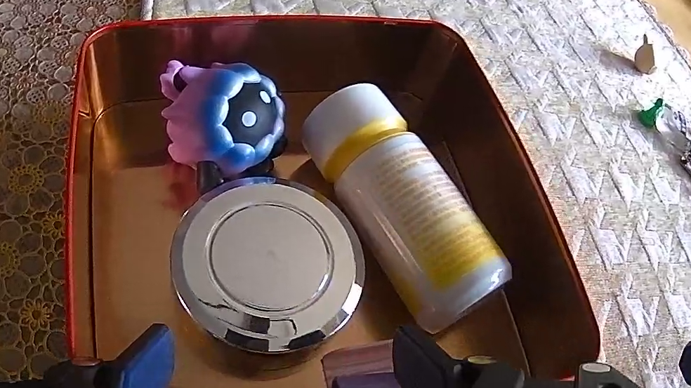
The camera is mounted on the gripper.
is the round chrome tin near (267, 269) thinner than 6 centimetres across no
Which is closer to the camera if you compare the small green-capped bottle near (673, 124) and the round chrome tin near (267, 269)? the round chrome tin
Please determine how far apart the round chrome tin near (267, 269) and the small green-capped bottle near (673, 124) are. about 34.5 centimetres
